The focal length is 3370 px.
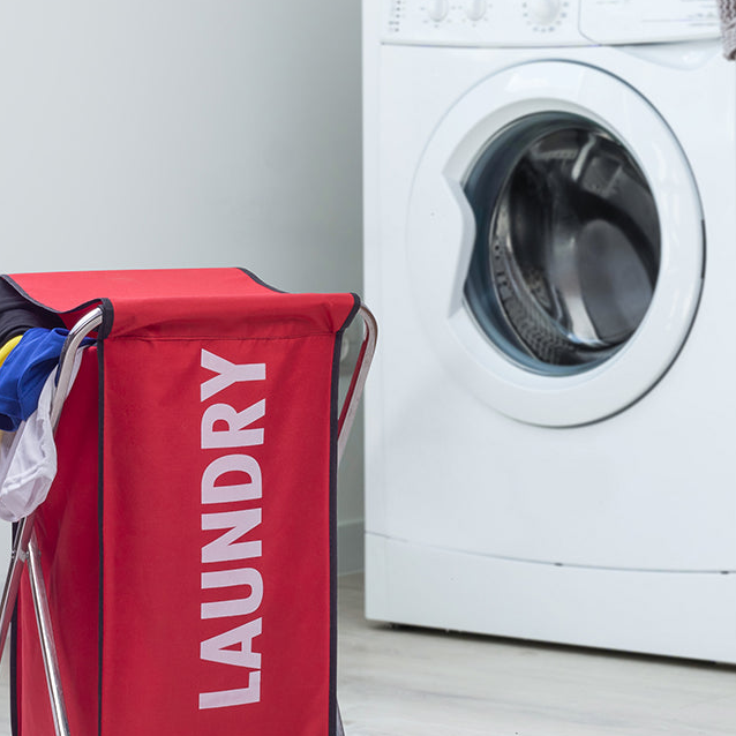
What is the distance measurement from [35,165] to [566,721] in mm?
1373

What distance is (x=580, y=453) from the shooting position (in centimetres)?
457

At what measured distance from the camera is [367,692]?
4.25m

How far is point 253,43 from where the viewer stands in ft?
17.8

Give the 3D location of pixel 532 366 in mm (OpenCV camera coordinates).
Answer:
(227, -2, 4659)

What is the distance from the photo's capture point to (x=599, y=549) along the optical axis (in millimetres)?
4587

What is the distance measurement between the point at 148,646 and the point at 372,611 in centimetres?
188

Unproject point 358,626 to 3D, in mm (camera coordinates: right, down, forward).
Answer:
(-15, 384, 5000)

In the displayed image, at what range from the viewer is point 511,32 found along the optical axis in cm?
460

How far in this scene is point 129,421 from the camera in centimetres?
308

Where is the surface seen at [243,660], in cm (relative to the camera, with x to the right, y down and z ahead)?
(-12, 28, 318)

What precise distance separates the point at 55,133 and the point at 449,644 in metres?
0.95

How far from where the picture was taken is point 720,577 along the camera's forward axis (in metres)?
4.42

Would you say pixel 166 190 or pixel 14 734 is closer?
pixel 14 734

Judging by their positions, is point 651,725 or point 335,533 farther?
point 651,725

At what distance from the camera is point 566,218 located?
15.4 feet

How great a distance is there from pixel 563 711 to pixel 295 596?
92 cm

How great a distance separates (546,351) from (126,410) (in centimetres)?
174

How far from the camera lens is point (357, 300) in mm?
3222

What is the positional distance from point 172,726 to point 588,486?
1527mm

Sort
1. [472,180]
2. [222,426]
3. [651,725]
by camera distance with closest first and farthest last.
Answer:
[222,426] < [651,725] < [472,180]

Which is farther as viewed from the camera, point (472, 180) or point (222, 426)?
point (472, 180)

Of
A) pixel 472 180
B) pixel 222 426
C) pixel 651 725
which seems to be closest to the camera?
pixel 222 426
